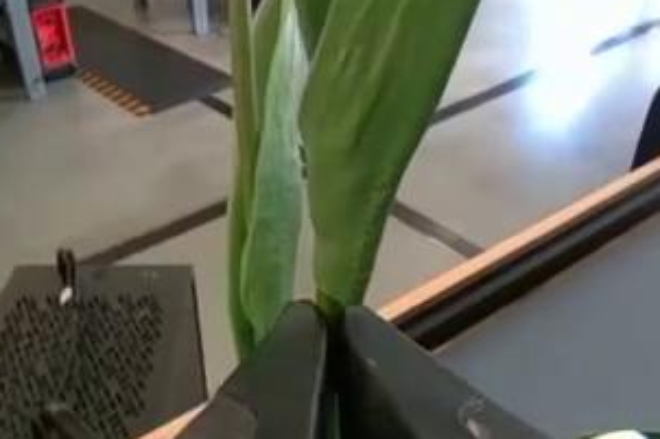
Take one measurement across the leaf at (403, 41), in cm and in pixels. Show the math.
Real span ≈ 1.8 cm
Edge pixels: (331, 11), (453, 63)
Apparent span = √((453 - 331)² + (63 - 11)²) = 133 px
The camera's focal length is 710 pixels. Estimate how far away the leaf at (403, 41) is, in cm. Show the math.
Distance = focal length × real span / apparent span = 710 × 1.8 / 133 = 9.6 cm
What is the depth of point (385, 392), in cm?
7.5
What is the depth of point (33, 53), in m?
2.744
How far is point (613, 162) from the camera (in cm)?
222.6
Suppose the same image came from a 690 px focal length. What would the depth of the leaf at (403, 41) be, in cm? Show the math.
Distance = focal length × real span / apparent span = 690 × 1.8 / 133 = 9.3 cm
